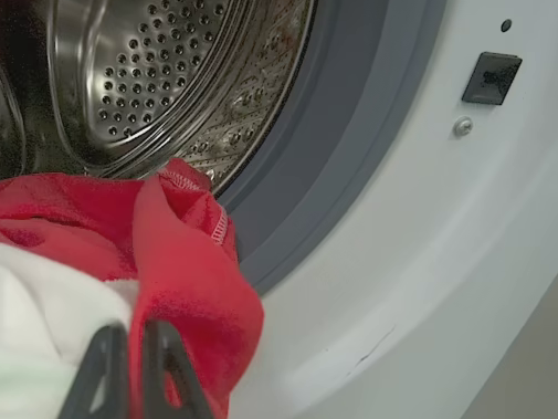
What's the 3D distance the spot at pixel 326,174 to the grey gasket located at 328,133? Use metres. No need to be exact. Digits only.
0.02
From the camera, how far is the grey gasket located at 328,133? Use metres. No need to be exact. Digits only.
0.27
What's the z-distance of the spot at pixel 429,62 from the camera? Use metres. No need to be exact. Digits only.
0.25
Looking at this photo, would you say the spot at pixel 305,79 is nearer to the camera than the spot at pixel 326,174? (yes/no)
No
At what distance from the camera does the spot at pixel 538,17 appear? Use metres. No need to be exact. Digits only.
0.26
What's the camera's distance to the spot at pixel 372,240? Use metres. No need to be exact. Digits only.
0.29
